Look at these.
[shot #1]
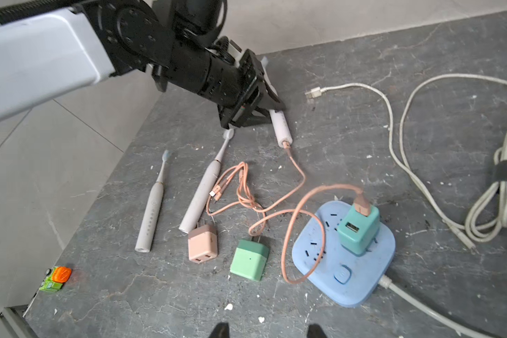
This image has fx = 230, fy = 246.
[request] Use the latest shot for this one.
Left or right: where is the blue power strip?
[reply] right
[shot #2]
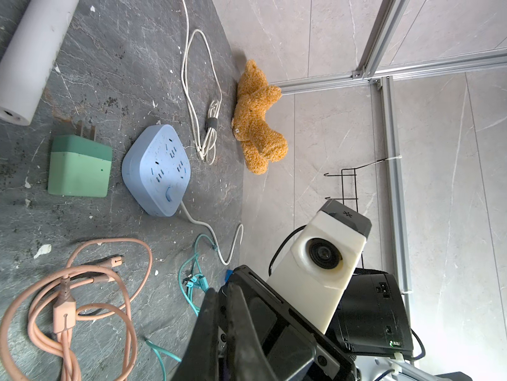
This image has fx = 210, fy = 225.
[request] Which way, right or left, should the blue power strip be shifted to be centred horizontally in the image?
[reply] right
